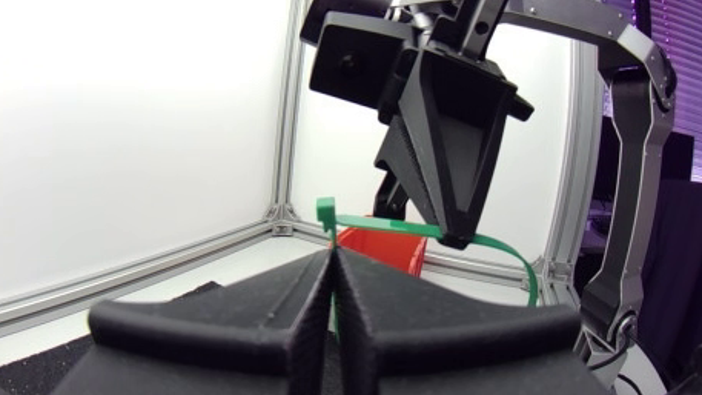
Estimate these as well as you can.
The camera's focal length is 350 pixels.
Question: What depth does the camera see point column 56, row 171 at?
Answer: 383 mm.

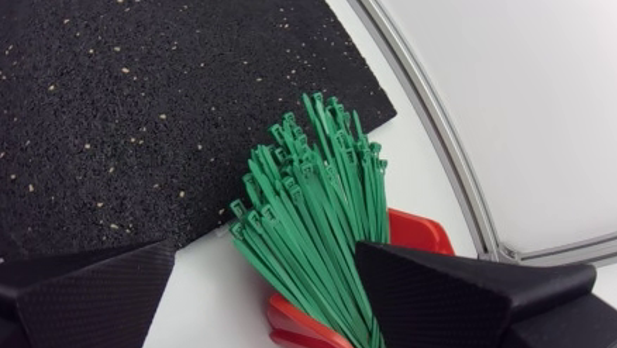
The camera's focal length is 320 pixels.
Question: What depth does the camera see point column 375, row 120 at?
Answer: 424 mm.

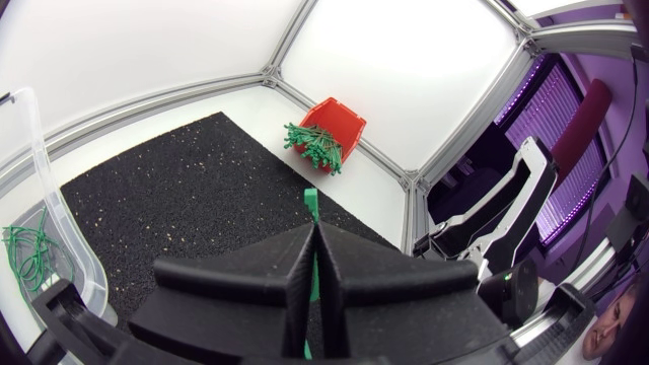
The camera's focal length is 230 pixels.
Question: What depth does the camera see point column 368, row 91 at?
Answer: 781 mm.

